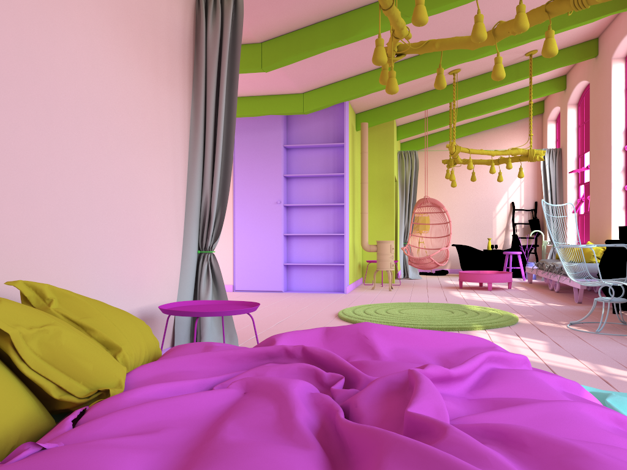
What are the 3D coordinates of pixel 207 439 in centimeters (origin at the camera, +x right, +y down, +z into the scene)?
(-25, 47, 128)

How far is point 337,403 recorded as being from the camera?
156cm

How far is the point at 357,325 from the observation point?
2204 mm

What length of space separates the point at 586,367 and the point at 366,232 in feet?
18.7

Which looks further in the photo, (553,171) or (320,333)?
(553,171)

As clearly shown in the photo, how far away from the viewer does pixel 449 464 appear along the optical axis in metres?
0.97

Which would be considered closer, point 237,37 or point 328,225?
point 237,37

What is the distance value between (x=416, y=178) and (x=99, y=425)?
10.9m

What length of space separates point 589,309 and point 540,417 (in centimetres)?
589

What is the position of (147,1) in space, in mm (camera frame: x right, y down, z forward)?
(-1042, -1510, 3418)

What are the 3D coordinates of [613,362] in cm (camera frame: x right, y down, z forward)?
(206, 83, 372)

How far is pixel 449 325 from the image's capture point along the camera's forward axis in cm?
504

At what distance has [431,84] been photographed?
29.5 feet

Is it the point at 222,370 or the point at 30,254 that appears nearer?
the point at 222,370

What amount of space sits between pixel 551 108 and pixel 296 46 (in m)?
8.48

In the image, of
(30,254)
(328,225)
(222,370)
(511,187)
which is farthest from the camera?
(511,187)

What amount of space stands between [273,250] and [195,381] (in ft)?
22.8

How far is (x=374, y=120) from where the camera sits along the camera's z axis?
956cm

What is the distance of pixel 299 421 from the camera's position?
4.31 ft

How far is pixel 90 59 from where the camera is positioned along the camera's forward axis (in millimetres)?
2827

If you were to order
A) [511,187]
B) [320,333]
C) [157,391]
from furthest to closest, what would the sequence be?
1. [511,187]
2. [320,333]
3. [157,391]

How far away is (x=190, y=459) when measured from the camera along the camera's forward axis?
116 centimetres

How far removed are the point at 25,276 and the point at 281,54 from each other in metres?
4.06
